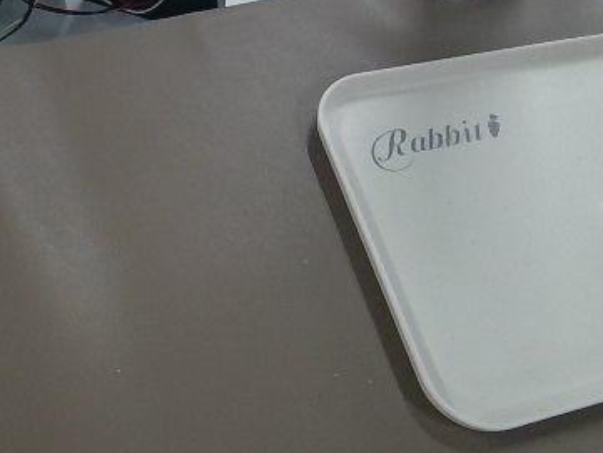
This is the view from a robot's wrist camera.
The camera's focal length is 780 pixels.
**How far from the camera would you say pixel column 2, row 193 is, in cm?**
40.2cm

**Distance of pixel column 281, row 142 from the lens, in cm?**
45.6cm

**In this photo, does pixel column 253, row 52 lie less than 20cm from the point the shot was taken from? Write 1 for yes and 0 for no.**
0

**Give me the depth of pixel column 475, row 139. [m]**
0.484m

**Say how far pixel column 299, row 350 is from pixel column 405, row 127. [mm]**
159mm

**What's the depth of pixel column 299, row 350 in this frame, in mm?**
395mm

